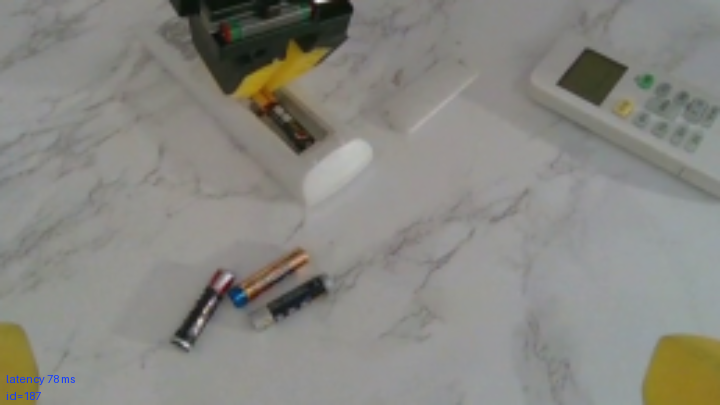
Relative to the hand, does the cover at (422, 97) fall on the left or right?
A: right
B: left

A

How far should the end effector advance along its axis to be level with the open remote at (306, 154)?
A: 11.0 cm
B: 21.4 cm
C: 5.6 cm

B

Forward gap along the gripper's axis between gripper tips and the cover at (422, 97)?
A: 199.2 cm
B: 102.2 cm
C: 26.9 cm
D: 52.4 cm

C

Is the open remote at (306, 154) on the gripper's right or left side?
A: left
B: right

A

